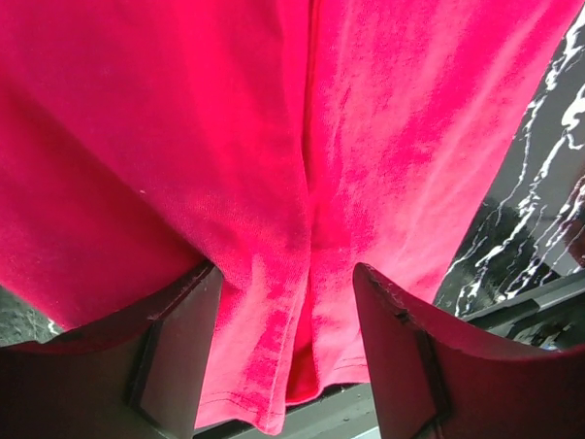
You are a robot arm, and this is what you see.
- Between pixel (529,152) and pixel (296,145), which is nearer the lens?
1) pixel (296,145)
2) pixel (529,152)
- 1)
- Could you check if pixel (168,130) is closer to the camera than 7 cm?
1) Yes
2) No
- 2)
- Depth to pixel (553,271), please.
1) 32.6 cm
2) 52.8 cm
- 1)
- Compute the norm of the vector from pixel (296,145) to pixel (299,261).
1) 8.0 cm
2) 2.7 cm
3) 4.6 cm
- 3)
